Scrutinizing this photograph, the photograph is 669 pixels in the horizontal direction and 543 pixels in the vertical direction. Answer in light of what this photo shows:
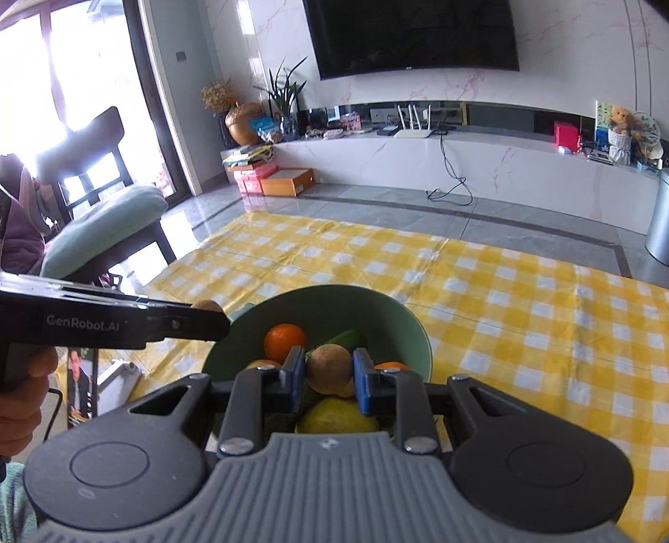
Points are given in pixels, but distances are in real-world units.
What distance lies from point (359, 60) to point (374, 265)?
1647 millimetres

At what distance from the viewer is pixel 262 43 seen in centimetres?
179.8

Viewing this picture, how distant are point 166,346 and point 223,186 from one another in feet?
8.054

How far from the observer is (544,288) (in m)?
0.359

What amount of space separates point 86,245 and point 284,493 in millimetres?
951

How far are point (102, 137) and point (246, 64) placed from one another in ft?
5.436

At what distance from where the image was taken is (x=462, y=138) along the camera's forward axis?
4.592 feet

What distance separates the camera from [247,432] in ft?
0.201

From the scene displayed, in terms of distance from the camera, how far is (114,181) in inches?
38.09

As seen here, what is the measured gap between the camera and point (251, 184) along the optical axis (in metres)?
2.145

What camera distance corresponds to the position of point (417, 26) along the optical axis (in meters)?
1.206

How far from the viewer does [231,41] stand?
1926 millimetres

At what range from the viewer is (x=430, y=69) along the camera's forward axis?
55.48 inches

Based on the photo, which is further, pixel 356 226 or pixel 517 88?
pixel 517 88

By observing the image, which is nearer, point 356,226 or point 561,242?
point 356,226

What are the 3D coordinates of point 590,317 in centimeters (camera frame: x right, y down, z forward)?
(33.5, 4.7, 29.7)

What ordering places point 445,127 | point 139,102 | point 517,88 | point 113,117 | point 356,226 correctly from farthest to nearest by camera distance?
point 139,102 > point 445,127 > point 517,88 > point 113,117 > point 356,226

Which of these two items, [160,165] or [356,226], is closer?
[356,226]

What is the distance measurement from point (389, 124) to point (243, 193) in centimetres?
119.4

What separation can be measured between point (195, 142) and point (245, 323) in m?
2.652

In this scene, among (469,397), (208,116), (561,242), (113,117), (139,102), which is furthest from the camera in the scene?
(208,116)

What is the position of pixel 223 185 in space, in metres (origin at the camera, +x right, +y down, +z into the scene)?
(-0.942, -0.858, 2.597)

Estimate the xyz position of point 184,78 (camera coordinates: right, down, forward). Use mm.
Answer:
(-1243, -1739, 2061)
